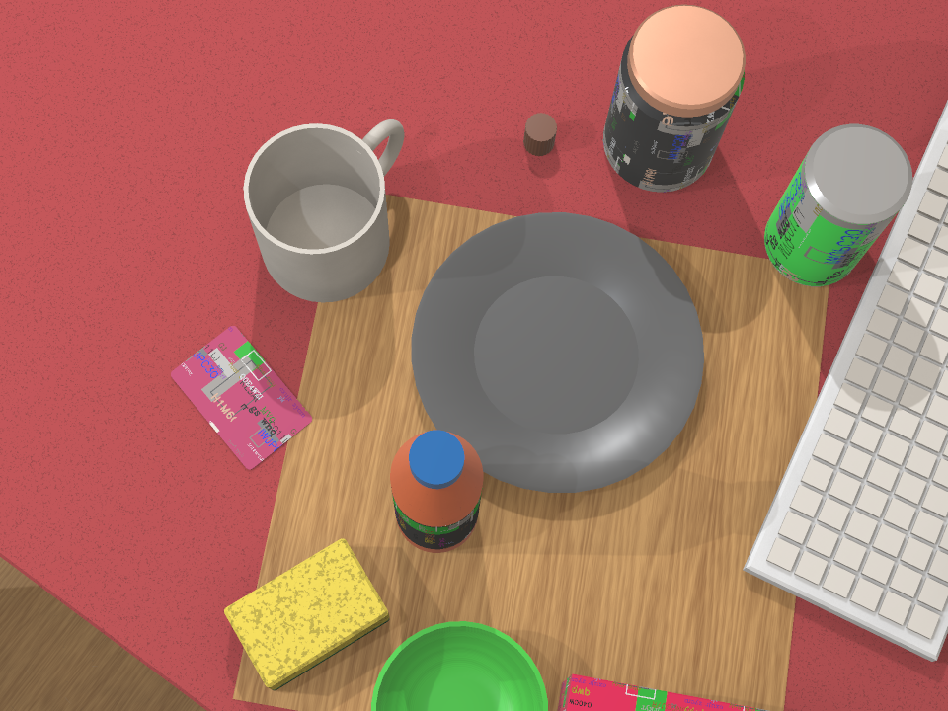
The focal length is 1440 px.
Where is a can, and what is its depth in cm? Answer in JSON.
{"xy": [837, 204], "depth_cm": 86.7}
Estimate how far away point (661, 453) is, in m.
0.93
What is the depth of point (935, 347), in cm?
95.4
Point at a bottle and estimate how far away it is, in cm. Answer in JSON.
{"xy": [436, 490], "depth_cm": 79.2}
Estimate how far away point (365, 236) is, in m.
0.89
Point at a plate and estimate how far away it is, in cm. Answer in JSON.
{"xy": [558, 352], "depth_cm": 96.0}
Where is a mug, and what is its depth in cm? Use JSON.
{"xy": [322, 207], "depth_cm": 98.6}
